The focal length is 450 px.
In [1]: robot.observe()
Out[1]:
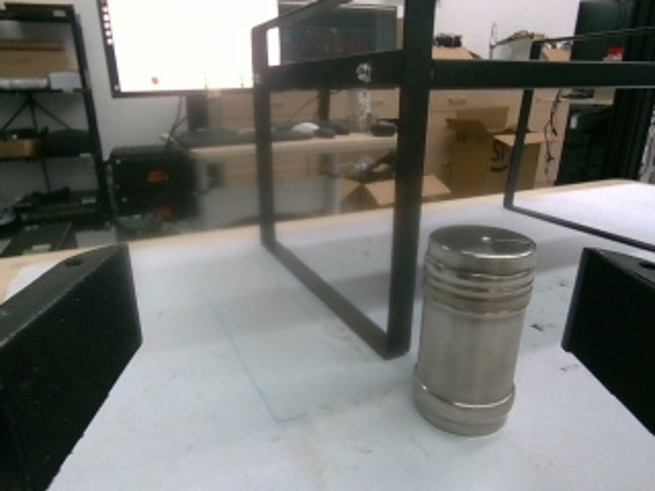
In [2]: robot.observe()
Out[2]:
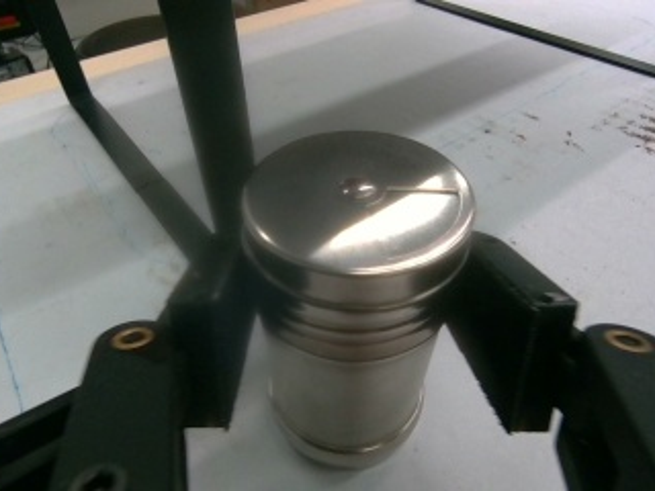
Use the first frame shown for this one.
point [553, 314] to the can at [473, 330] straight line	147 millimetres
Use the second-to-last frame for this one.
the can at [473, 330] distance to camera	170 millimetres
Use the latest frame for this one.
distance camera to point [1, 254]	176 millimetres
